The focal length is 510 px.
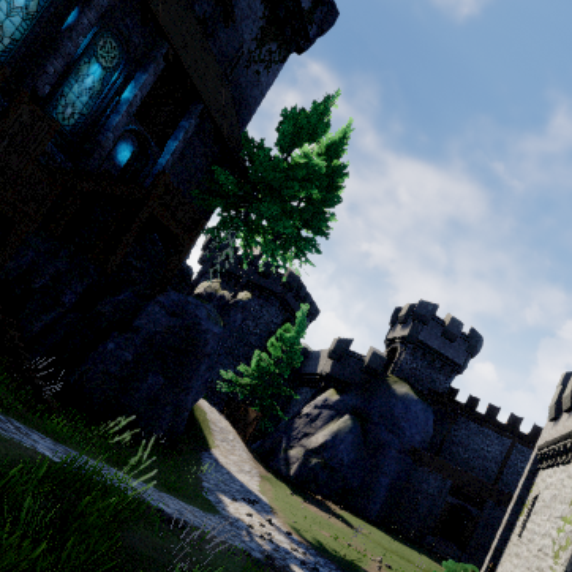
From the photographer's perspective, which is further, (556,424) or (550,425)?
(550,425)

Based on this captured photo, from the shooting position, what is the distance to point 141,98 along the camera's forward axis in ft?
70.3

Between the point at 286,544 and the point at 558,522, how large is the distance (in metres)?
10.3

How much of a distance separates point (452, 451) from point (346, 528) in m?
19.7

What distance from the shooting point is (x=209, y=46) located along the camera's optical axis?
26.5 metres

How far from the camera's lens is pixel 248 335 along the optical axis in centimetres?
5331

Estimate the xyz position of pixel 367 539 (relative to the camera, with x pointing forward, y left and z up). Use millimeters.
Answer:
(22863, -3919, -12446)

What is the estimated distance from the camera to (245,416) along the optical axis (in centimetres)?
3339

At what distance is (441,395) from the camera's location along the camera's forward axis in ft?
128

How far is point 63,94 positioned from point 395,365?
29.8 metres

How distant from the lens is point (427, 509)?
32.3 m

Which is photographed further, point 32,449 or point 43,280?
point 43,280

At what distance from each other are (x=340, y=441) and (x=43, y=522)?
29.8 metres

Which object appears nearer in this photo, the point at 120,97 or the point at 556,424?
the point at 120,97

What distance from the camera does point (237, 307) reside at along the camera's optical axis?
2819 cm

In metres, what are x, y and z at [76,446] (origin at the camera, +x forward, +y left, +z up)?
(12.44, 4.93, -3.90)

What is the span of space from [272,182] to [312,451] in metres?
18.1

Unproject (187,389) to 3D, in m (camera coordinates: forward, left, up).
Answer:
(22.19, 4.17, -4.58)

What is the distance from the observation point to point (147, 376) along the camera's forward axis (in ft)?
68.0

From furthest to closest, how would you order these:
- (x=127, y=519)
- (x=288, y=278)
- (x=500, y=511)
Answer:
(x=288, y=278)
(x=500, y=511)
(x=127, y=519)

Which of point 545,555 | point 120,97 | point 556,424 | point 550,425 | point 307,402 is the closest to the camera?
point 545,555

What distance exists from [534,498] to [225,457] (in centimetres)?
1585

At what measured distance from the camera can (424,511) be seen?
1272 inches
